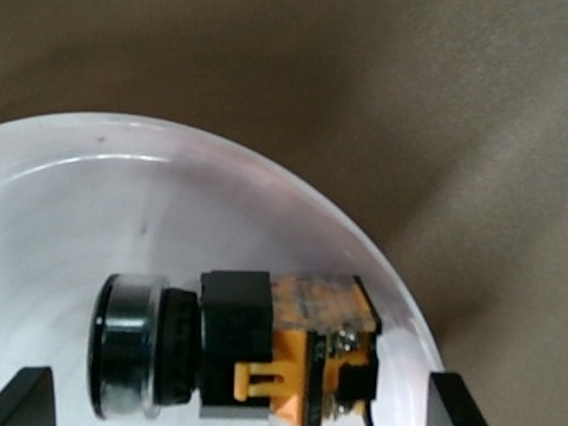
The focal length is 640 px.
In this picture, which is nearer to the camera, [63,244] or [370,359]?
[370,359]

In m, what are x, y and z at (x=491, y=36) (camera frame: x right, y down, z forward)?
(0.054, -0.046, 0.162)

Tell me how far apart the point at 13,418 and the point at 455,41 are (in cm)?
13.6

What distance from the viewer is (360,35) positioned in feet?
0.541

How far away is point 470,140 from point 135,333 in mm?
99

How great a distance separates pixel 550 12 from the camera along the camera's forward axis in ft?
0.523

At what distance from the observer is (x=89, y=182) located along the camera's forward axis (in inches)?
6.90

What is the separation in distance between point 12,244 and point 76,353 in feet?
0.120

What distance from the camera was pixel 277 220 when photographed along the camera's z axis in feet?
0.565

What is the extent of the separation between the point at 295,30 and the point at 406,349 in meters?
0.089

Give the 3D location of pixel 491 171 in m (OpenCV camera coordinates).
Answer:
(0.056, -0.011, 0.170)

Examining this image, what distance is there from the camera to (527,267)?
0.576ft

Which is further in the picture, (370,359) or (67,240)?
(67,240)

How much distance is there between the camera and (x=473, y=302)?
0.179m

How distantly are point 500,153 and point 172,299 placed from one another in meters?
0.094

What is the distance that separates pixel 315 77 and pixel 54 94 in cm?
7.3

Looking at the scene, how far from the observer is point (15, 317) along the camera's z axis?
0.188 meters

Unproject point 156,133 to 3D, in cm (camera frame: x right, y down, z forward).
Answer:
(-3.3, -2.0, 16.1)

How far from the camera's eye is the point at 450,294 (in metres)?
0.179

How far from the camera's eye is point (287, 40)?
0.167m
